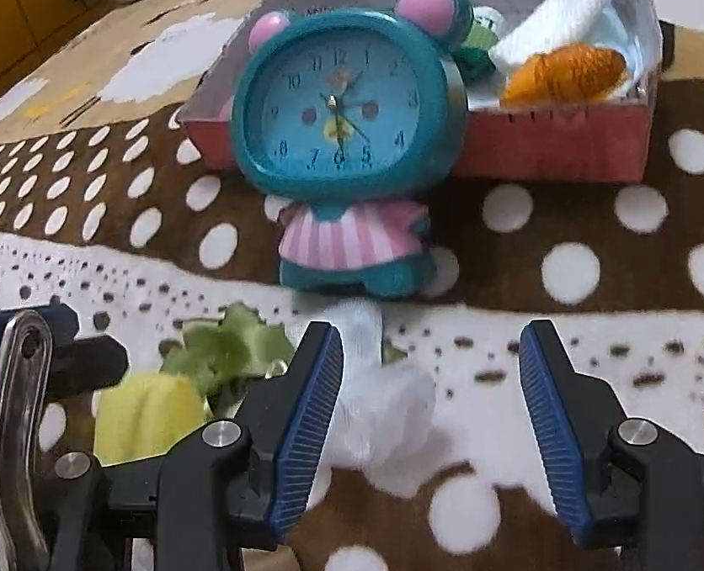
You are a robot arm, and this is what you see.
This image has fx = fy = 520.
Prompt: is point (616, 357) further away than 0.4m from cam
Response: nope

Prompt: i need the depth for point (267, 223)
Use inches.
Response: ~12in

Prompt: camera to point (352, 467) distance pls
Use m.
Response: ~0.18m

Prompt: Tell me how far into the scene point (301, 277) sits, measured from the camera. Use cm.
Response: ~24cm

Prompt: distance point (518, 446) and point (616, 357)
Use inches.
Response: ~2in

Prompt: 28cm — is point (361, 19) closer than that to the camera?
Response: yep

